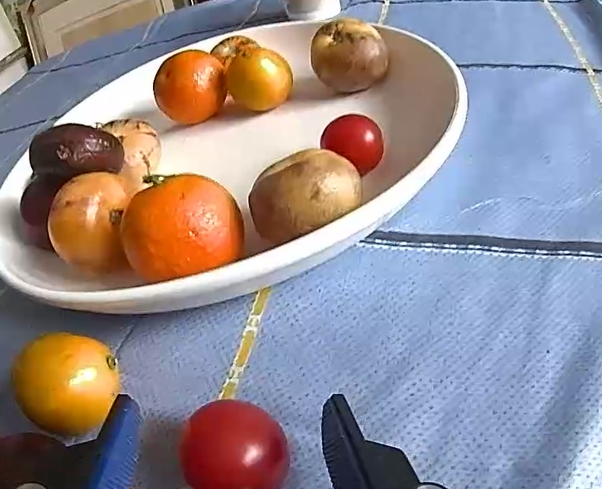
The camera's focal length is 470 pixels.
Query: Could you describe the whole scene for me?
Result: A white oval dish holding orange fruits, potatoes, onions and a small red tomato sits on a blue cloth with dark and yellow lines. In front of it, a yellow-orange fruit and another red tomato lie on the cloth, with the dark jaws of a gripper on either side of the tomato. Part of a pale wooden panel shows in the top left corner.
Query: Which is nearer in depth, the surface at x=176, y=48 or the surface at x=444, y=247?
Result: The surface at x=444, y=247
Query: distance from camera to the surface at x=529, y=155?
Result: 20.5 cm
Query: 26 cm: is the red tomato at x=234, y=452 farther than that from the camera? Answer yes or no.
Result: No
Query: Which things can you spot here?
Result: I can see a white dish, orange and yellow fruits, small red tomatoes, potatoes, onions, some dark purple-brown produce, a blue cloth and two gripper jaws.
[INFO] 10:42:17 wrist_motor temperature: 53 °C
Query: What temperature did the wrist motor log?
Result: The wrist motor logged a temperature of 53 °C.
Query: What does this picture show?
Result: It shows a white dish of mixed fruit and vegetables on a blue cloth, with a gripper reaching towards a small red tomato in front of it.
